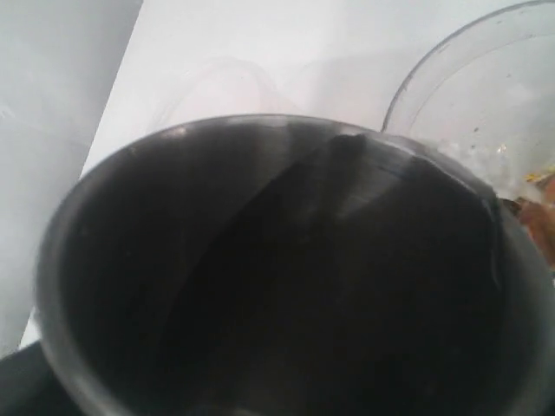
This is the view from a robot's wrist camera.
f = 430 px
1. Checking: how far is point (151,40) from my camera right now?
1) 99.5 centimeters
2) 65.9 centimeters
2
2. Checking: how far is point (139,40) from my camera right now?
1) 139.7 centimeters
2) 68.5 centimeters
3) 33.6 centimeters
2
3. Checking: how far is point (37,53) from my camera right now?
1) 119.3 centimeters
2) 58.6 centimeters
2
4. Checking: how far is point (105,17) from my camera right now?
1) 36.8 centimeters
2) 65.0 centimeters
2
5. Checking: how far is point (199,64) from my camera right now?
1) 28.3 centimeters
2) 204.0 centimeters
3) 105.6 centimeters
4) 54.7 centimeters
4
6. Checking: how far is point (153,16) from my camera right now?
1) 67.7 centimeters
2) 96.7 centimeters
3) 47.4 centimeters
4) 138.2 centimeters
1
